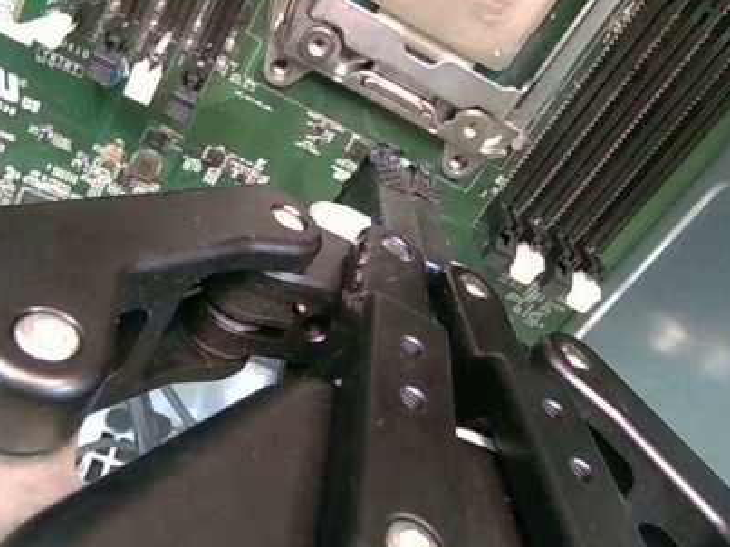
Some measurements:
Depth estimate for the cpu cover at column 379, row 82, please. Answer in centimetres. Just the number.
18.3
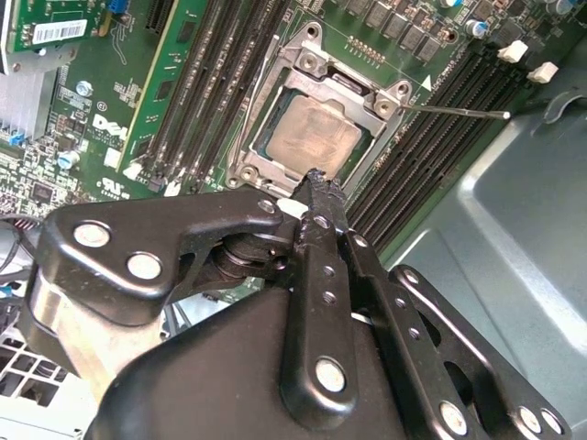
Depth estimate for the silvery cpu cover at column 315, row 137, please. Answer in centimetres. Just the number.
19.9
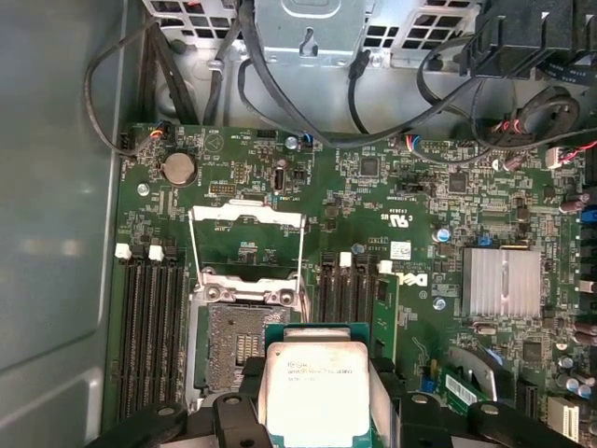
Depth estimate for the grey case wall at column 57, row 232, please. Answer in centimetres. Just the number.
18.6
